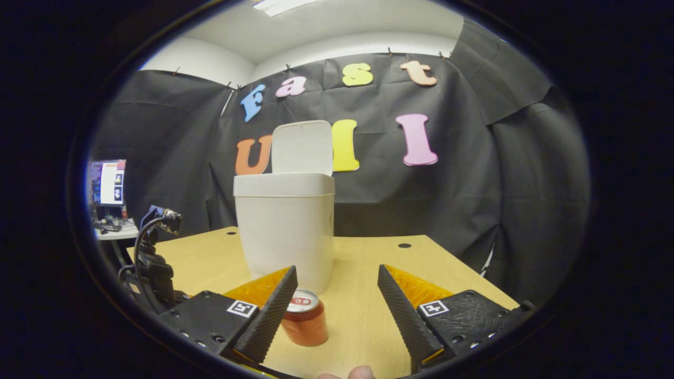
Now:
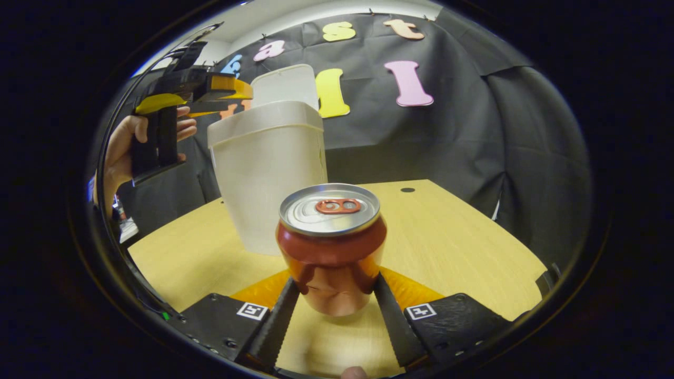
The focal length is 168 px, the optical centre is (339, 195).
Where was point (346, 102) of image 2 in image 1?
[356, 157]
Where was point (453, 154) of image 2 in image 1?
[451, 210]
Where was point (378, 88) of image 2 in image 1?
[388, 144]
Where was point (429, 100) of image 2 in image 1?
[434, 158]
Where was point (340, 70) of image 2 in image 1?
[354, 122]
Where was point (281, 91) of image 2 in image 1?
[300, 148]
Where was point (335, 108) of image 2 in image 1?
[346, 163]
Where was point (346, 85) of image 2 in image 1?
[358, 139]
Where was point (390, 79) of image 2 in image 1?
[400, 135]
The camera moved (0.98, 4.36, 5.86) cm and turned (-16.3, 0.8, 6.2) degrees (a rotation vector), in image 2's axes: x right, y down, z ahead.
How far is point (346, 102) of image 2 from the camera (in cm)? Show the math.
In image 1: (356, 157)
Lens distortion: too large to triangulate
Estimated depth: about 63.7 cm
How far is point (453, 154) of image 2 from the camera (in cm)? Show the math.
In image 1: (451, 210)
Lens distortion: too large to triangulate
Estimated depth: about 60.5 cm
